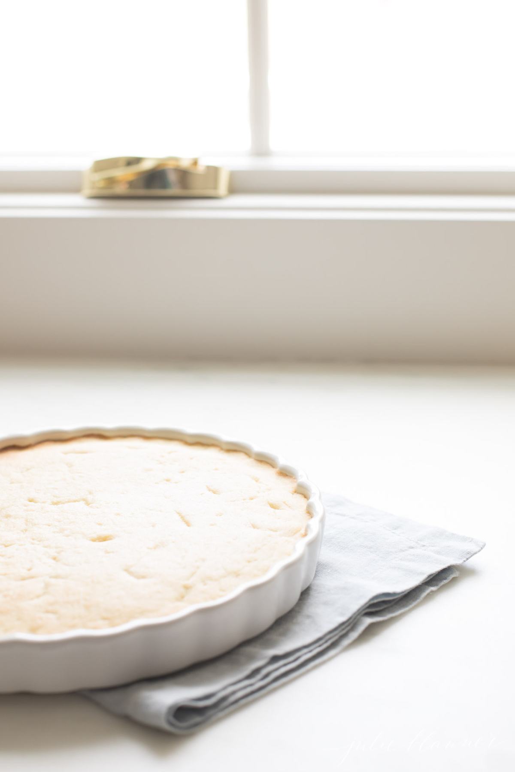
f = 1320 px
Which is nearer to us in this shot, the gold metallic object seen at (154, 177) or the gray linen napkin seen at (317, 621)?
The gray linen napkin.
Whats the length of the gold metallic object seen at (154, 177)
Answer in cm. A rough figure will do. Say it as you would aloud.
Fourteen centimetres.
